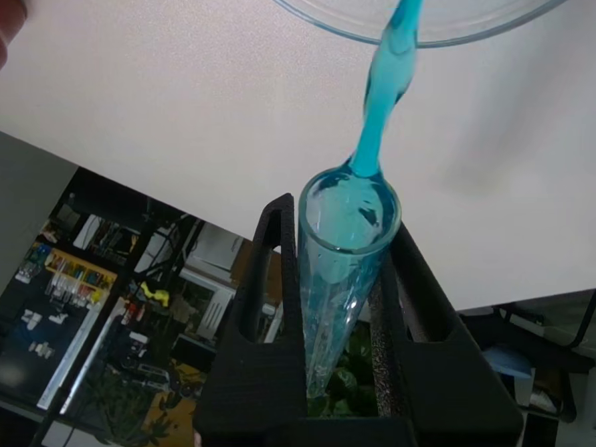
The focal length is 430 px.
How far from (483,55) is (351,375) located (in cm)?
217.8

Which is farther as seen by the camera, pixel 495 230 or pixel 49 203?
pixel 49 203

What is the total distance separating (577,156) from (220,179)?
24.9 centimetres

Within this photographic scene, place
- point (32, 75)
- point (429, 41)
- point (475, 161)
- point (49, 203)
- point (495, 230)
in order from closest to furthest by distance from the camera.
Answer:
point (429, 41)
point (475, 161)
point (495, 230)
point (32, 75)
point (49, 203)

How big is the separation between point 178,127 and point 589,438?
3478mm

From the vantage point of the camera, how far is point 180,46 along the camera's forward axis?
8.31 inches

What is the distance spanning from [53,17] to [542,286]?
1.135 feet

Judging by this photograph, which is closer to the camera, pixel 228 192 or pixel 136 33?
pixel 136 33

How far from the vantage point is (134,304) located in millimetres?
2109

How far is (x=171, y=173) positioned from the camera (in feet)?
1.253

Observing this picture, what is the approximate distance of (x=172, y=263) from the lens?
7.193 feet

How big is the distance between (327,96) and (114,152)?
26.0 centimetres

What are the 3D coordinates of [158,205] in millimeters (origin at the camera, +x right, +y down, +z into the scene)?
(-448, -57, 1382)

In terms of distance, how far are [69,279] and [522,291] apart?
2258 mm

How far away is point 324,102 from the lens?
0.206 metres

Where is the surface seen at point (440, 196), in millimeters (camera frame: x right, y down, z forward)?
(80, -15, 242)

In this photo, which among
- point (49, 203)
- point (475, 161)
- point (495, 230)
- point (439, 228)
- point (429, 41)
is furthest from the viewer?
point (49, 203)

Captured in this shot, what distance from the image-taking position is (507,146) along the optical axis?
185 mm

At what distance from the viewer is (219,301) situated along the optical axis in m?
2.926

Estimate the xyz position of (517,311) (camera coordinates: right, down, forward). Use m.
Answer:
(1.128, 0.452, 2.220)

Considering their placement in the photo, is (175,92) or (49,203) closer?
(175,92)

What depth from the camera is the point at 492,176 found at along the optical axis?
20.8 centimetres

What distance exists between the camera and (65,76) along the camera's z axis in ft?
0.949
